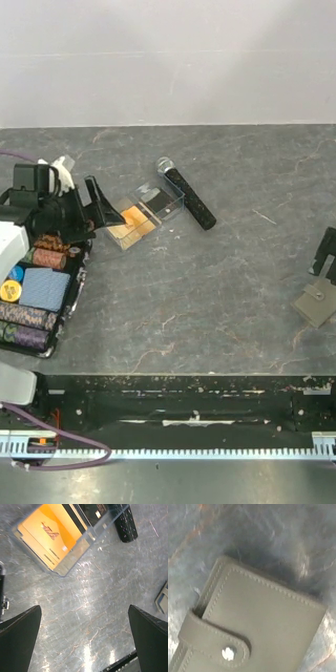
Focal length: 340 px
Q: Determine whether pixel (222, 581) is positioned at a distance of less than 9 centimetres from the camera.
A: no
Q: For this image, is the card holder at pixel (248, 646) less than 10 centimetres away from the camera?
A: no
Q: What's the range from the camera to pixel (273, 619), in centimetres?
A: 22.0 centimetres
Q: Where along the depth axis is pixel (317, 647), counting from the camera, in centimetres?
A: 24.0 centimetres
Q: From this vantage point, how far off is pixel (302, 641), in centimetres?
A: 22.3 centimetres
